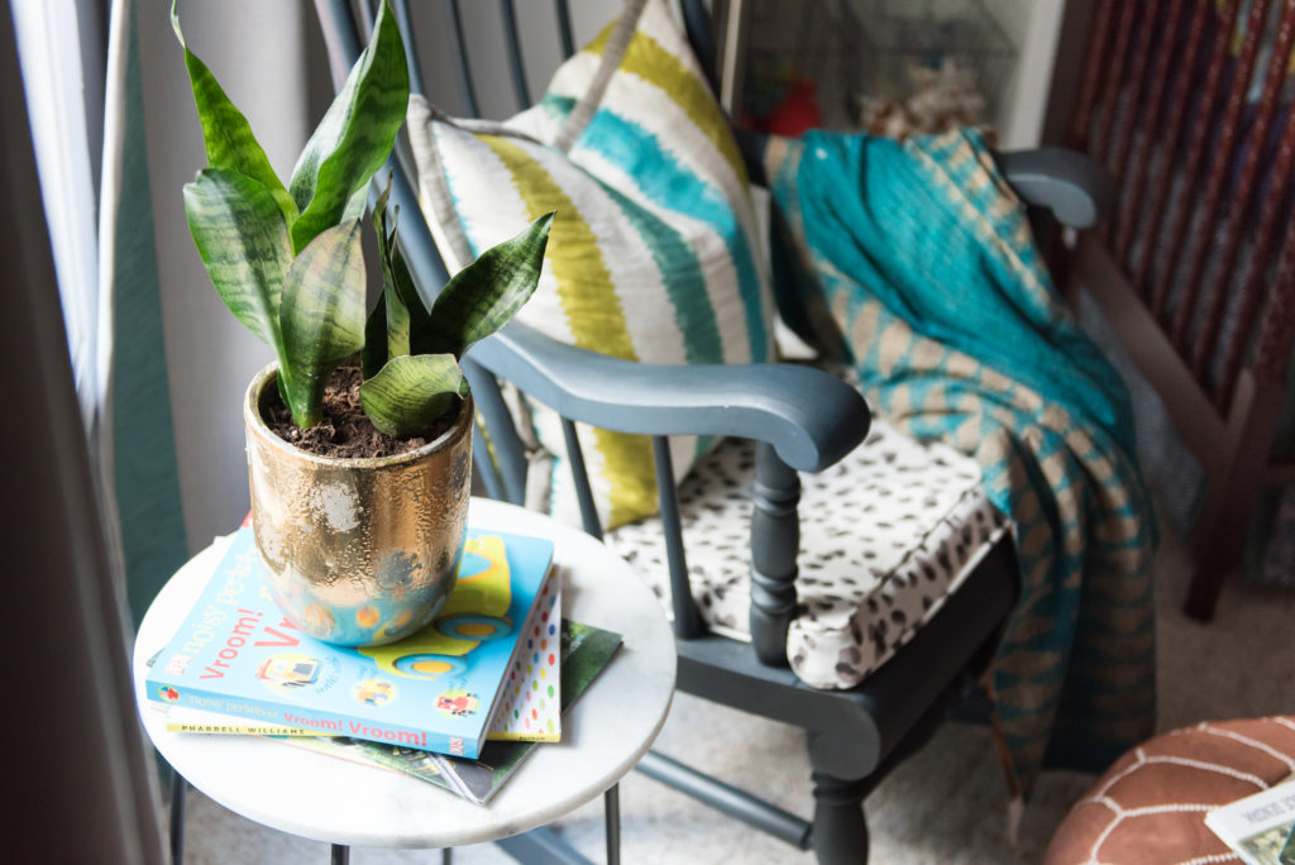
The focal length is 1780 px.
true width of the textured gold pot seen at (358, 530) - 17 centimeters
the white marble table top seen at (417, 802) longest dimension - 35 centimeters
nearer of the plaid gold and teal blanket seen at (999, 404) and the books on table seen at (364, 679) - The books on table
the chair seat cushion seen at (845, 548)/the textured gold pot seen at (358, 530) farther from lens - The chair seat cushion
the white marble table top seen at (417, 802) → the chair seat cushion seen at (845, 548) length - 59 centimeters
